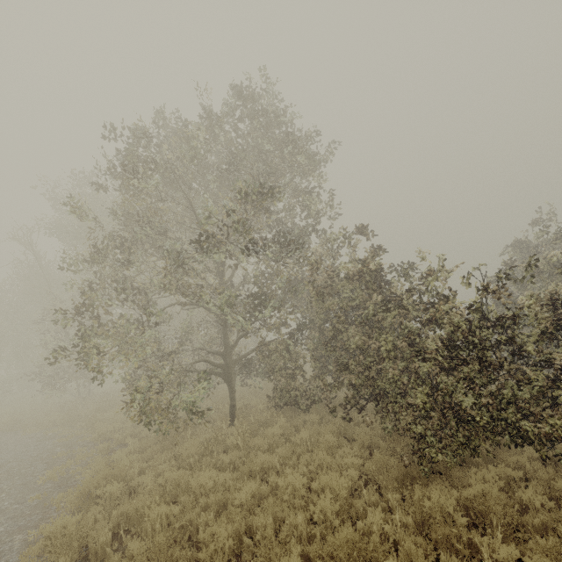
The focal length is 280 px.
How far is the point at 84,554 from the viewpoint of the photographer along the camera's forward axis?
195 inches

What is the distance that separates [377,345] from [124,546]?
6.55m

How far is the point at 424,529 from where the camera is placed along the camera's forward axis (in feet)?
15.0

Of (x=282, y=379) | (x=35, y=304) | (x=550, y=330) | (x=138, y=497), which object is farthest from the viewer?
(x=35, y=304)

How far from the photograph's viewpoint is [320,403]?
11.5 metres

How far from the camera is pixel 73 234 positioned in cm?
1759

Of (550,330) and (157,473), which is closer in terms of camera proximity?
(550,330)

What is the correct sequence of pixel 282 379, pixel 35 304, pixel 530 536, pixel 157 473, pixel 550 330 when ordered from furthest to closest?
pixel 35 304, pixel 282 379, pixel 157 473, pixel 550 330, pixel 530 536

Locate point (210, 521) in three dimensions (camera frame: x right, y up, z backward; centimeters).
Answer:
(-125, -423, -495)

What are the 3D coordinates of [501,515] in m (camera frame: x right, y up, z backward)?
(3.29, -3.48, -4.18)

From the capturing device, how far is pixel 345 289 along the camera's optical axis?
8516 millimetres

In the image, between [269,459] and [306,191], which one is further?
[306,191]

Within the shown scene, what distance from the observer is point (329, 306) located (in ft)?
25.9

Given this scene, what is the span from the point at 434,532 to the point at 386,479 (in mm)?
1291

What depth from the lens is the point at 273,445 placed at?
8.11 metres

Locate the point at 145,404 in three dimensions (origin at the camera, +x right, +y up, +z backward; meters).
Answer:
(-3.58, -3.26, -7.42)

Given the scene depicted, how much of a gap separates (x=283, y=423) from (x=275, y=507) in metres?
4.14

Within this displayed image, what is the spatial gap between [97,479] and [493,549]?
26.3 feet

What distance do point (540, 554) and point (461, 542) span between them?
85 centimetres

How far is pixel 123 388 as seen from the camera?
10.9m

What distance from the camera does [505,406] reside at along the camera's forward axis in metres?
4.70

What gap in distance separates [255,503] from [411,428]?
137 inches
